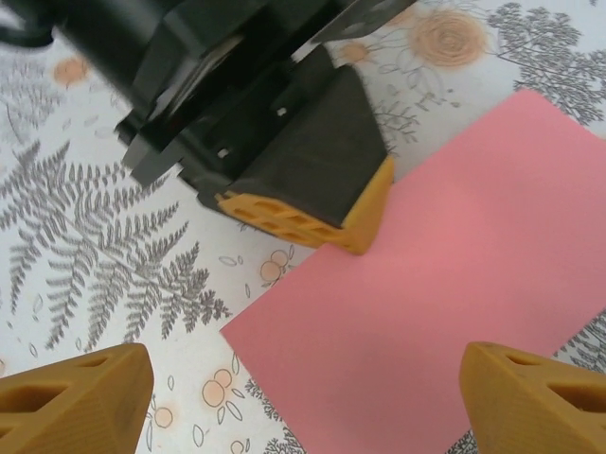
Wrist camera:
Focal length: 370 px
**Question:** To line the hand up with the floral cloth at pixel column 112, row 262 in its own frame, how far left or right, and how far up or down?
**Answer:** 9.9 cm left; 2.8 cm down

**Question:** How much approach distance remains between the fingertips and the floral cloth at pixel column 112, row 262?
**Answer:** 9.3 cm

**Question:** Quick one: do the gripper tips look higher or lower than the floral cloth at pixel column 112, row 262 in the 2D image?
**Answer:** lower

